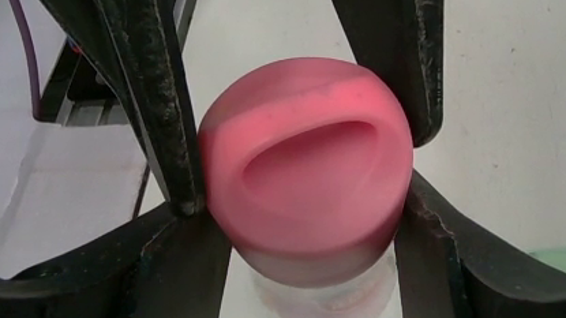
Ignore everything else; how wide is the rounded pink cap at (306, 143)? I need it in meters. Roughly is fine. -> 0.04
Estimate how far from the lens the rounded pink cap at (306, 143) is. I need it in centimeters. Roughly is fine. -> 10
